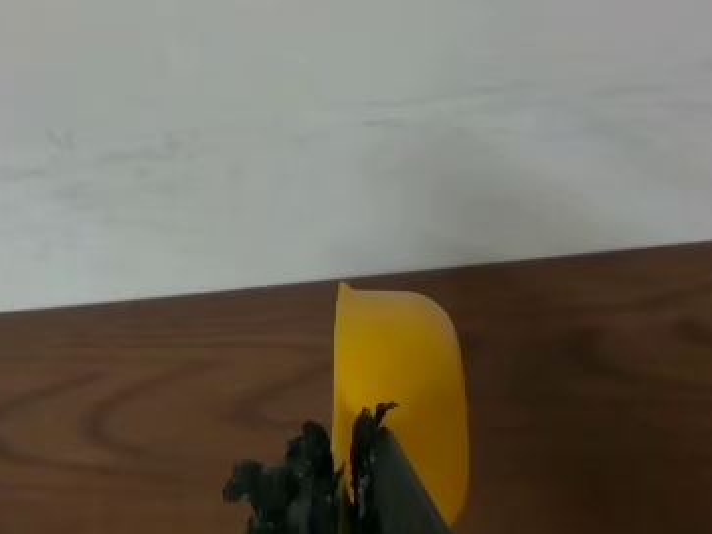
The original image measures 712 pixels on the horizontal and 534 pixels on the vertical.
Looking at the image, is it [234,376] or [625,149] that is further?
[234,376]

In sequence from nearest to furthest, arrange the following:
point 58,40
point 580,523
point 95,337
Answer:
point 58,40 < point 580,523 < point 95,337

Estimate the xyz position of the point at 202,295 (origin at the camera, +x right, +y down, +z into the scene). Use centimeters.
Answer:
(-12.2, 2.3, 50.6)

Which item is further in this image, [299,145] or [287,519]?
[299,145]

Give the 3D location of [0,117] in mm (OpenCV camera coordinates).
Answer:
(-216, -91, 376)

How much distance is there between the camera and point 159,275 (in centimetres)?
49.0

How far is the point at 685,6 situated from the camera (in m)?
0.354

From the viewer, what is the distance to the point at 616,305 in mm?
457

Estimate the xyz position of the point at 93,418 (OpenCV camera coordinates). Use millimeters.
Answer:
(-185, 107, 444)

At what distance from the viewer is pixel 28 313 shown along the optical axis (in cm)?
51.5

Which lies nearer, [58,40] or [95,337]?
[58,40]

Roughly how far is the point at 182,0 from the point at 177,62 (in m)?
0.036

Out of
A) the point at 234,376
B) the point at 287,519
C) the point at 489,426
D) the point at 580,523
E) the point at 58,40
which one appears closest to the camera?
the point at 287,519

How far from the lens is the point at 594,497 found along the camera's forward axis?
0.374 m

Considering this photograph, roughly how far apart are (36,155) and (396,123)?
0.753 feet

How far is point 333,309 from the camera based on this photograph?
1.584 ft

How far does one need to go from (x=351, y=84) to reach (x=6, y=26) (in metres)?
0.192

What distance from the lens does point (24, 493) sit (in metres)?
0.414

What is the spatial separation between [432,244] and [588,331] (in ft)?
0.403

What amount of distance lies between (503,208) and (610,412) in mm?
149

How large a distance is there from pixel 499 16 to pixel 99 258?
0.323 meters

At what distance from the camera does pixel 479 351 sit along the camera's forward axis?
1.463 feet

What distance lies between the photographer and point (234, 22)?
1.125ft
